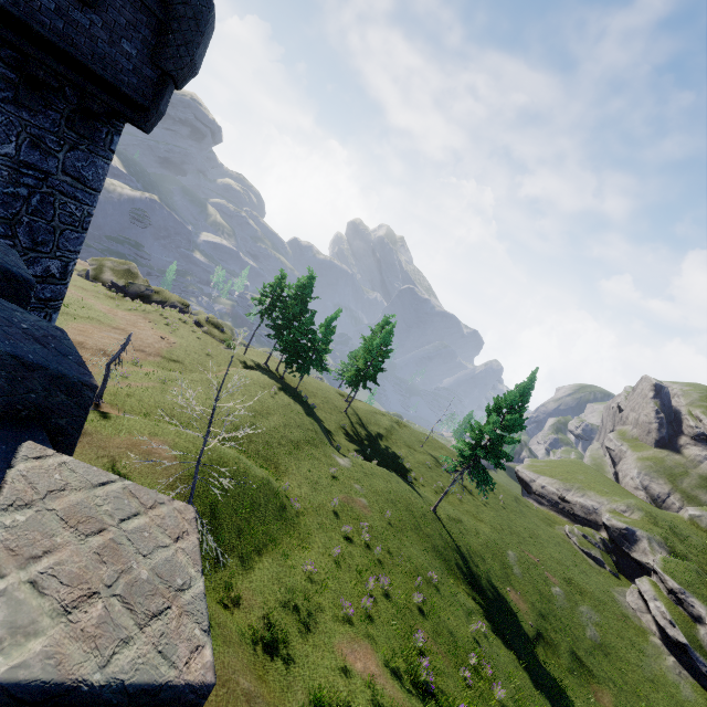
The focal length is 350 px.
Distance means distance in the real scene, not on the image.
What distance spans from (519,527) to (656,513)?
21516 mm

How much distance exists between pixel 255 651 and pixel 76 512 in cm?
1425

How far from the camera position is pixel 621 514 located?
1836 inches

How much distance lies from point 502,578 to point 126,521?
35768 mm

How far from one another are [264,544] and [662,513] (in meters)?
55.7

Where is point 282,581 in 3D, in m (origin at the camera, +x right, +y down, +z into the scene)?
(-3.20, 10.24, 15.88)

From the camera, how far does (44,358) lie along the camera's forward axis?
355cm

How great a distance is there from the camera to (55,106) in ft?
24.1

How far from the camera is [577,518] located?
1946 inches

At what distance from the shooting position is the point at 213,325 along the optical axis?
4678cm

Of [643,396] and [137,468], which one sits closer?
[137,468]

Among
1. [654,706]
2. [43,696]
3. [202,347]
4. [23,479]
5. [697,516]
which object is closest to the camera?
[43,696]

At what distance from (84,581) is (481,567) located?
3432cm

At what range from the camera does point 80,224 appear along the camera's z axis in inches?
350

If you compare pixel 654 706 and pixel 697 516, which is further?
pixel 697 516

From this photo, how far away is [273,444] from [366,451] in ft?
49.5

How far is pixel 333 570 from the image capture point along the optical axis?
18.2m

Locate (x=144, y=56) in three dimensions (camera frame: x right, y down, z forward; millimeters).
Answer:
(-4599, -6516, 7766)

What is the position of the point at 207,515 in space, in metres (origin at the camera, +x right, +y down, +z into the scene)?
(-6.66, 7.36, 16.08)

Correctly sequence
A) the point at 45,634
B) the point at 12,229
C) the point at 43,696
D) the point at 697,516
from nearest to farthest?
the point at 43,696 < the point at 45,634 < the point at 12,229 < the point at 697,516

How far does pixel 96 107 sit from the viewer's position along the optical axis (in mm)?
7641

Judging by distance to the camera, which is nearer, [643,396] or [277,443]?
[277,443]

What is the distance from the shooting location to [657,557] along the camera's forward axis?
37.1 meters
